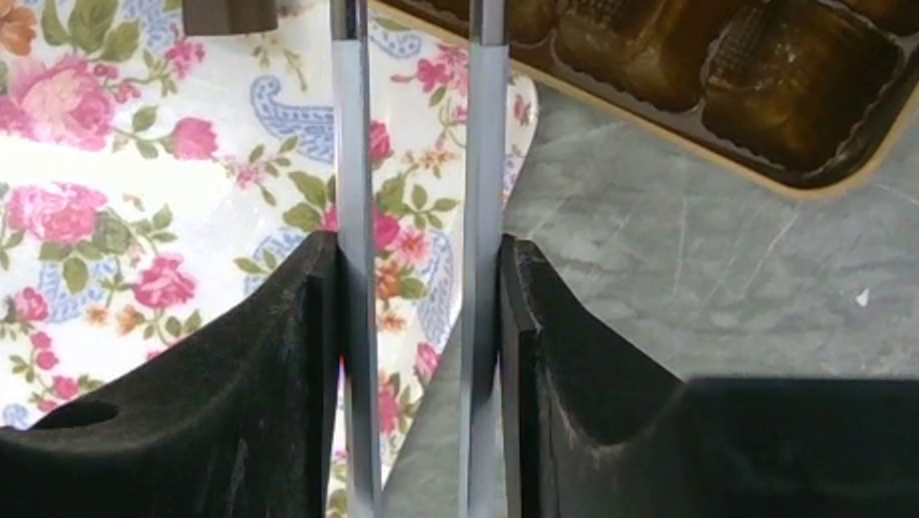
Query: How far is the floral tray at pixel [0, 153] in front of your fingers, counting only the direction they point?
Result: roughly 8.6 cm
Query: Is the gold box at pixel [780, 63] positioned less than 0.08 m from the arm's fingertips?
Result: no
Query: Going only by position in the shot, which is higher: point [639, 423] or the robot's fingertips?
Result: the robot's fingertips
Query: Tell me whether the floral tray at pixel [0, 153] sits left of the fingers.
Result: yes
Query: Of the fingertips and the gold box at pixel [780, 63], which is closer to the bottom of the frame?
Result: the fingertips
